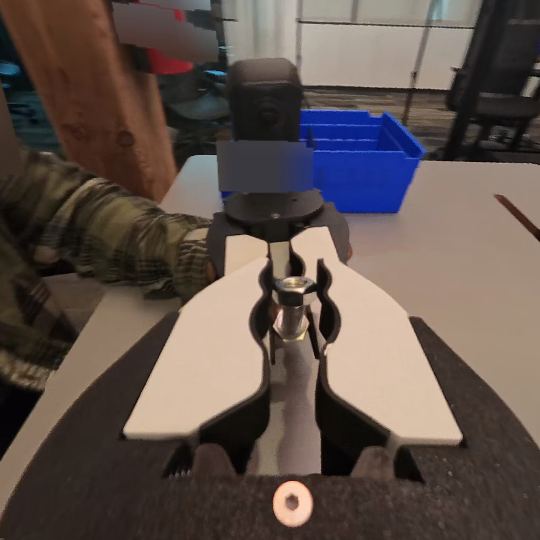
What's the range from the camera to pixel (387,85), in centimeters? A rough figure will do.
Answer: approximately 460 centimeters
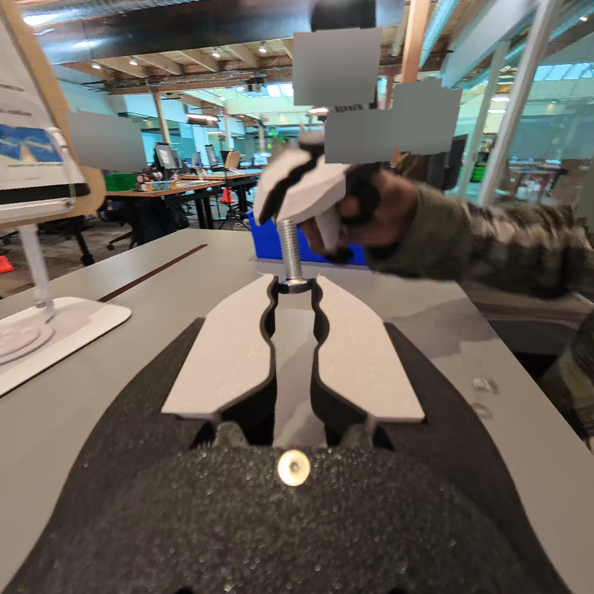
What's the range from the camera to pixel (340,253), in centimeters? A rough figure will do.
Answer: approximately 26 centimeters
